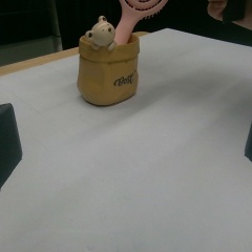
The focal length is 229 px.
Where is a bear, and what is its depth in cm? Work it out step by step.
Position in the image: (101, 33)
Opposite edges: (93, 26), (113, 47)
Size in the image = √((113 − 93)² + (47 − 26)²) = 29 px
True size ≈ 3.1 cm
Depth = focal length × true size ÷ size in the image = 229 × 3.1 ÷ 29 = 24.5 cm
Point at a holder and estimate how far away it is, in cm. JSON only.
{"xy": [108, 73], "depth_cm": 27.5}
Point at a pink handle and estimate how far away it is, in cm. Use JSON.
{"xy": [130, 24], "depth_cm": 29.5}
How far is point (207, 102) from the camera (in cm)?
31.5
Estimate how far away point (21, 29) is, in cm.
161.8
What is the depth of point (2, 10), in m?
1.50
